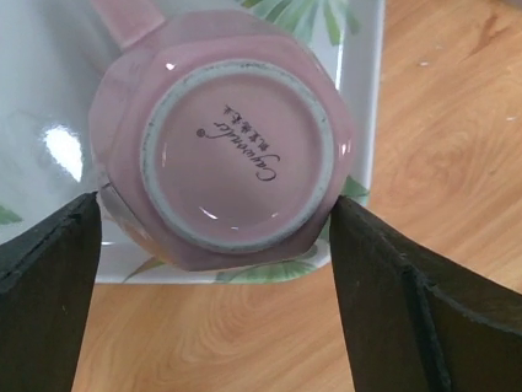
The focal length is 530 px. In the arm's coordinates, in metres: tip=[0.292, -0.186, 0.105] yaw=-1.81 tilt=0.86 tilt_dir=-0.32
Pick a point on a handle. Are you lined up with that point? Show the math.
Handle: at (130, 15)
Where the gripper would land, going straight down: (213, 204)
Gap right in the picture ≈ -0.024 m
Gap up in the picture ≈ 0.055 m
Picture right, in the arm's axes = (cos(yaw), sin(yaw)) = (cos(-1.81), sin(-1.81)) = (-0.237, -0.972)
Picture up, in the arm's axes = (-sin(yaw), cos(yaw)) = (0.972, -0.237)
Move = gap right · picture right + gap up · picture up = -0.024 · (-0.237, -0.972) + 0.055 · (0.972, -0.237) = (0.059, 0.010) m
Target = tip + move = (0.292, -0.186) + (0.059, 0.010) = (0.351, -0.176) m
Distance to move = √(0.059² + 0.010²) = 0.060 m
Lined up (within 0.02 m)? 0.060 ≥ 0.02, so no
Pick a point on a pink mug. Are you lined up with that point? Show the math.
Pink mug: at (221, 124)
Where the gripper would land, going straight down: (213, 204)
Gap right in the picture ≈ 0.000 m
Gap up in the picture ≈ 0.023 m
Picture right, in the arm's axes = (cos(yaw), sin(yaw)) = (cos(-1.81), sin(-1.81)) = (-0.237, -0.972)
Picture up, in the arm's axes = (-sin(yaw), cos(yaw)) = (0.972, -0.237)
Move = gap right · picture right + gap up · picture up = 0.000 · (-0.237, -0.972) + 0.023 · (0.972, -0.237) = (0.022, -0.005) m
Target = tip + move = (0.292, -0.186) + (0.022, -0.005) = (0.314, -0.191) m
Distance to move = √(0.022² + (-0.005)²) = 0.023 m
Lined up (within 0.02 m)? 0.023 ≥ 0.02, so no
